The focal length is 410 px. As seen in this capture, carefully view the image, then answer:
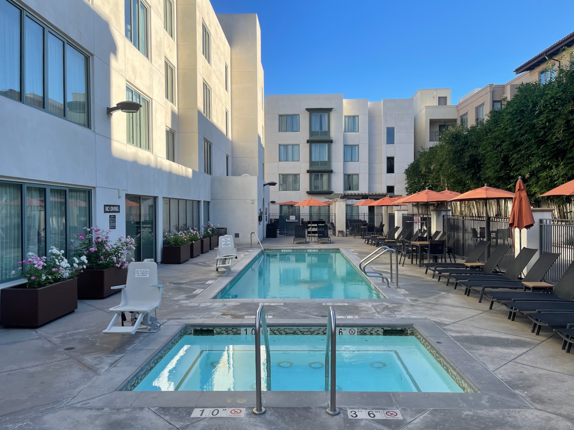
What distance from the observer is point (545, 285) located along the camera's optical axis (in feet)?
24.0

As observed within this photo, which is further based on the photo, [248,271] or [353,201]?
[353,201]

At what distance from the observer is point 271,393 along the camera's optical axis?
406 centimetres

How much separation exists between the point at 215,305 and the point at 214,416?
4287 millimetres

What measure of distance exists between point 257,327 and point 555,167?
1453cm

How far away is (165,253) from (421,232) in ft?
34.3

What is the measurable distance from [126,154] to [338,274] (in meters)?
7.31

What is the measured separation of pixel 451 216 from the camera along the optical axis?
16391 mm

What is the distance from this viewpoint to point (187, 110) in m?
17.2

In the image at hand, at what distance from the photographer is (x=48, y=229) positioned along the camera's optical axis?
25.5 feet

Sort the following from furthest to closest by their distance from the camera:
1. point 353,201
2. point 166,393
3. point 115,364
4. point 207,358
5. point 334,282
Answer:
1. point 353,201
2. point 334,282
3. point 207,358
4. point 115,364
5. point 166,393

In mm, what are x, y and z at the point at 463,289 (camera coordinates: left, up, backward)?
(-4116, -1735, -9430)

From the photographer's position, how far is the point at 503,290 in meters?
8.05

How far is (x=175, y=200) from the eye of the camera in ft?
50.9

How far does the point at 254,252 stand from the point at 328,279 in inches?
227

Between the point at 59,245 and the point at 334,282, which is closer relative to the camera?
the point at 59,245

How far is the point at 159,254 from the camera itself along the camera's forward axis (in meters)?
13.8

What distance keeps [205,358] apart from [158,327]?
99cm

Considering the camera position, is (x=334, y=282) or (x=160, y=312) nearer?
(x=160, y=312)

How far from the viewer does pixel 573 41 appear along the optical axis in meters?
24.2

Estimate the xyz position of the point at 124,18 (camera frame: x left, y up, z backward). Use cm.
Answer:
(448, 543, -1116)

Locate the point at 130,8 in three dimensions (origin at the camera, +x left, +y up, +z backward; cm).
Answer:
(464, 613, -1202)

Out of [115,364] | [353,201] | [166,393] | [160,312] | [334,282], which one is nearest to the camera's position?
[166,393]
